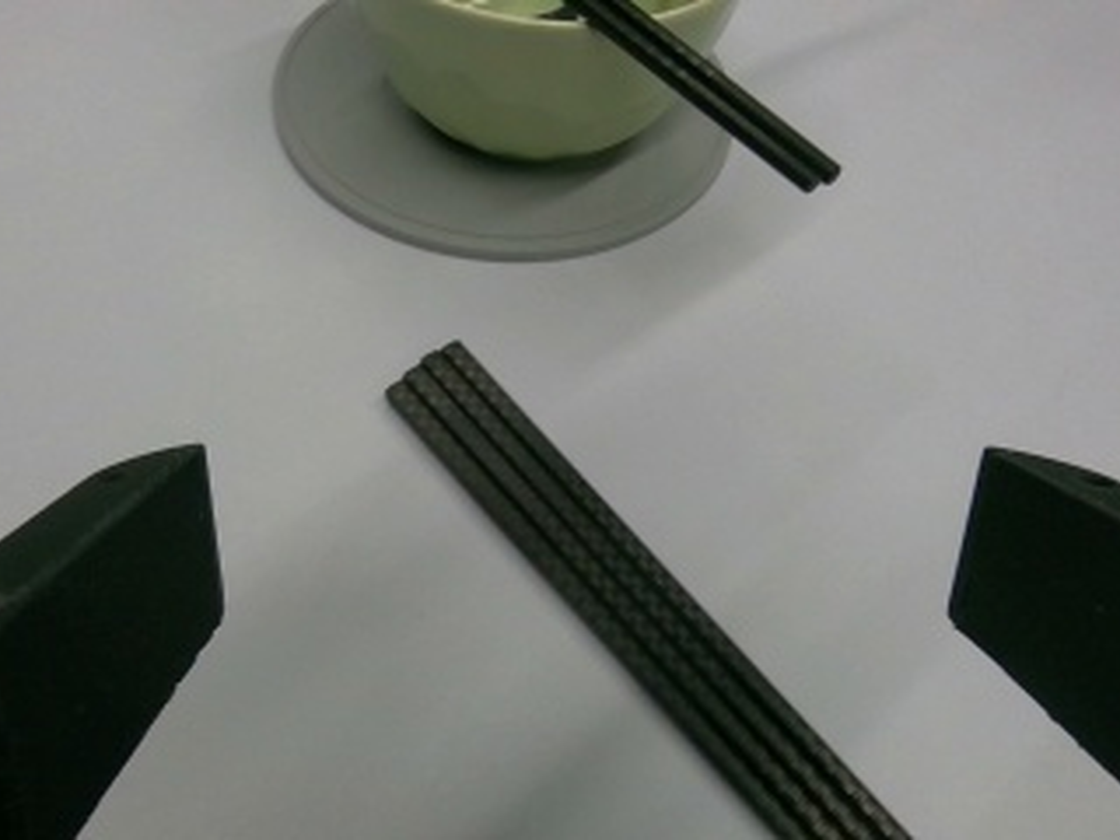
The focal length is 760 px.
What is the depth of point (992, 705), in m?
0.172
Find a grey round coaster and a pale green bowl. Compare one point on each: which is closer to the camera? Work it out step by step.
Grey round coaster: pixel (460, 201), depth ≈ 23.5 cm
Pale green bowl: pixel (516, 78), depth ≈ 19.4 cm
Comparison: 19.4 < 23.5
Closer: pale green bowl
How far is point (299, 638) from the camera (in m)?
0.170
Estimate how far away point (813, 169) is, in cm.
15.2
